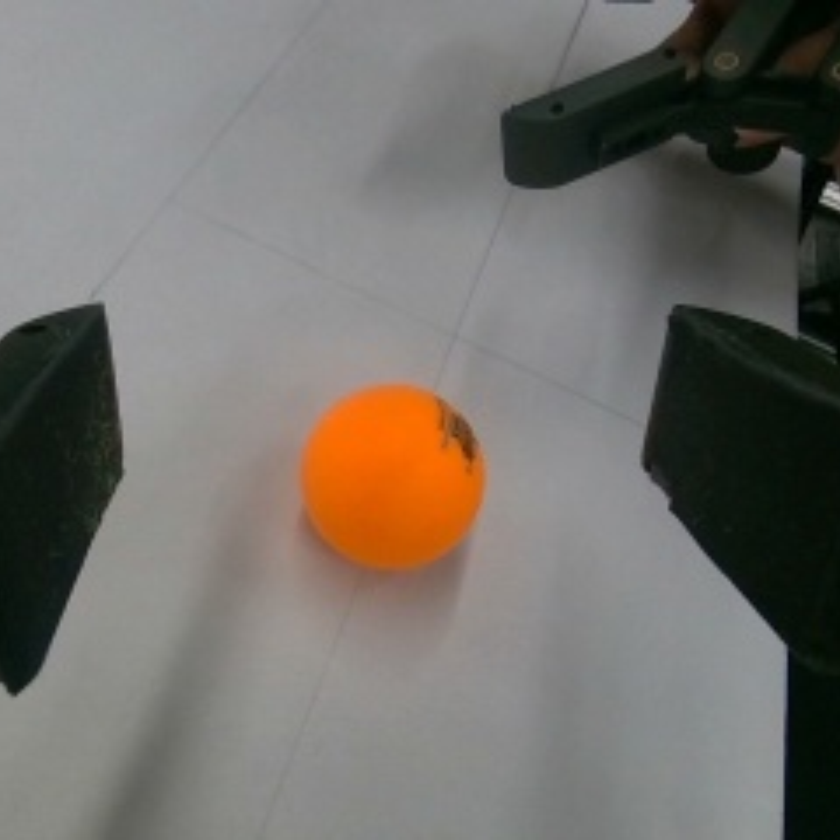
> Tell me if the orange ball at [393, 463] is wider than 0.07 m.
no
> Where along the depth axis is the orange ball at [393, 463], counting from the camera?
15.0 cm
